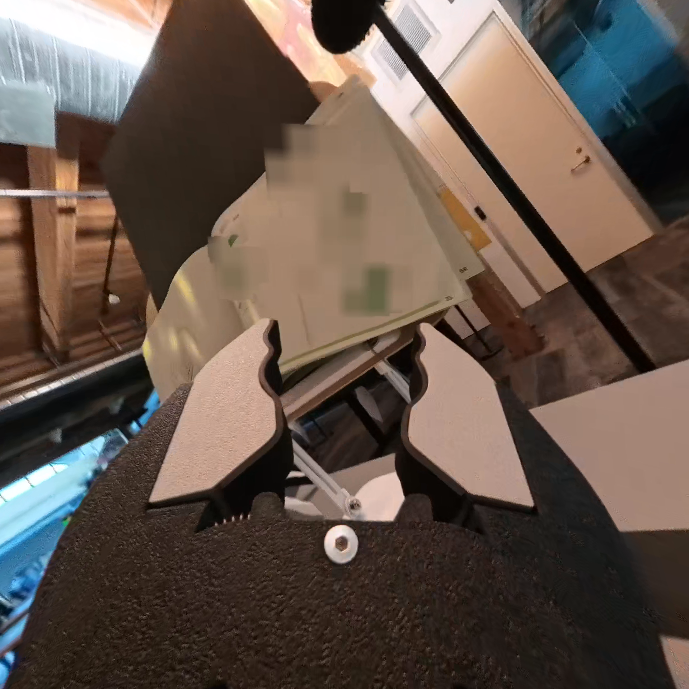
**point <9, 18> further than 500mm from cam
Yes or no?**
yes

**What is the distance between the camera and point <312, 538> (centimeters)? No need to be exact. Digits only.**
5

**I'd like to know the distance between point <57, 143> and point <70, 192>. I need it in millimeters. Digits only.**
282

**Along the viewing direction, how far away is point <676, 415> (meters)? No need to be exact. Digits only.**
0.19

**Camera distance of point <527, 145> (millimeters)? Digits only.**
2715

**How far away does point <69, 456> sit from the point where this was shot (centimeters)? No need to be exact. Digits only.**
494

